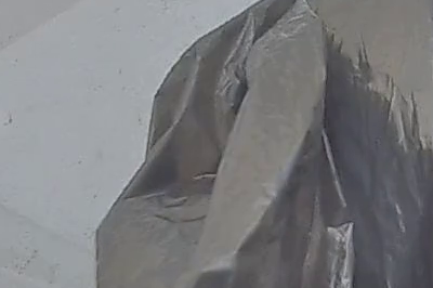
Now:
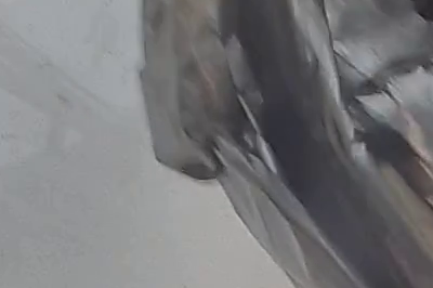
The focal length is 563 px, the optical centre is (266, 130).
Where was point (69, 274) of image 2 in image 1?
out of view
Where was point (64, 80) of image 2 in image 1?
out of view
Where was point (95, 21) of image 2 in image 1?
out of view
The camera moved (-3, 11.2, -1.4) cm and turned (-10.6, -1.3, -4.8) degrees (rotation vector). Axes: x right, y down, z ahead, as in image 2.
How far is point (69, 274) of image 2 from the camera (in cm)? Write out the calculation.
Match in image 1: out of view, so can't triangulate
Estimated depth ≈ 34.6 cm
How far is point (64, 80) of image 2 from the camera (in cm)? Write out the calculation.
Match in image 1: out of view, so can't triangulate
Estimated depth ≈ 37.0 cm
